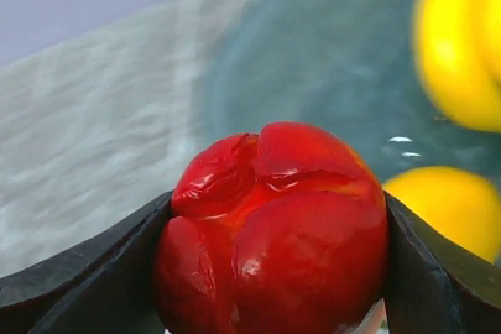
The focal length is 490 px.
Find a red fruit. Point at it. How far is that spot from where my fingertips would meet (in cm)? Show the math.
Where the fingertips would meet: pixel (278, 207), depth ≈ 14.9 cm
Red fruit: pixel (270, 261), depth ≈ 10.2 cm
Ahead = object depth − fingertip depth = 10.2 − 14.9 = -4.7 cm
Right of the fingertips ≈ 0.0 cm
Down from the fingertips ≈ 0.6 cm
Distance = √(ahead² + right² + down²) = √((-4.7)² + 0.0² + 0.6²) = 4.7 cm
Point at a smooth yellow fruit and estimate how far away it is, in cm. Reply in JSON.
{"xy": [454, 199], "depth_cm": 26.9}
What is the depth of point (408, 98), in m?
0.364
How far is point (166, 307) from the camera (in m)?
0.112
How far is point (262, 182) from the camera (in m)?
0.119
